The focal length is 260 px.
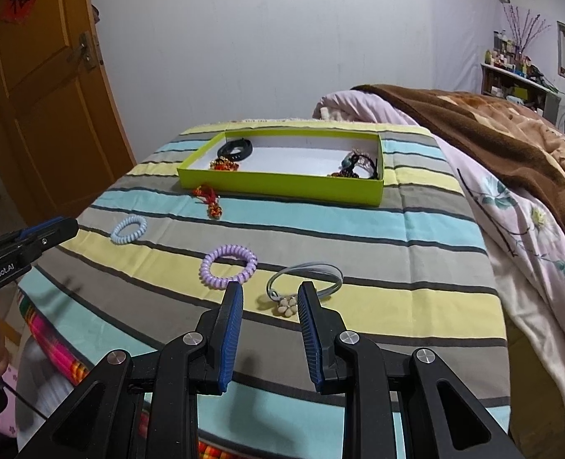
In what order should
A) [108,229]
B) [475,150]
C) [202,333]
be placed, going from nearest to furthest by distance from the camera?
[202,333] < [108,229] < [475,150]

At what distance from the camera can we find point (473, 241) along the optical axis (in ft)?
0.712

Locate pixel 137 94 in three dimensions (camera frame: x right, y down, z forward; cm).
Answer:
(-78.3, -73.8, 108.5)

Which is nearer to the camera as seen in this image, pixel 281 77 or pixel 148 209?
pixel 148 209

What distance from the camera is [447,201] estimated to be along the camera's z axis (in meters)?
0.267

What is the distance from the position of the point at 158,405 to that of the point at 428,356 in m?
0.081

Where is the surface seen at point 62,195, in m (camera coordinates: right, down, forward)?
(-1.220, -0.185, 1.023)

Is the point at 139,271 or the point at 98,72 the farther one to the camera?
the point at 98,72

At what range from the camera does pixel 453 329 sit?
0.510ft

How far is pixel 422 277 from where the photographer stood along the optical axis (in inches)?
7.82

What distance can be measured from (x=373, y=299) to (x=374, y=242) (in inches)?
2.57

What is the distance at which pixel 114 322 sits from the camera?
0.188 metres

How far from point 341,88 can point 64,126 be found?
5.024ft

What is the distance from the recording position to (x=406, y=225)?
25.0cm

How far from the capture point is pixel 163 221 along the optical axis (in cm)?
30.2

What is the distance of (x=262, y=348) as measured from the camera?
6.71 inches

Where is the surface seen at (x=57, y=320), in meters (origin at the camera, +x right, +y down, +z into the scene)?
(-0.244, 0.102, 0.184)

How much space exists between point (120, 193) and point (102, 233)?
10.7cm

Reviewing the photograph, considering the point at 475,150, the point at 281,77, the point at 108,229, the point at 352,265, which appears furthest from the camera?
the point at 281,77

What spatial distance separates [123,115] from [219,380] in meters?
1.542

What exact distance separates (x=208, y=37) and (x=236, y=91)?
0.354 meters

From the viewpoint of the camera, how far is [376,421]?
46 mm

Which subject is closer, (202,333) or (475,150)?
(202,333)
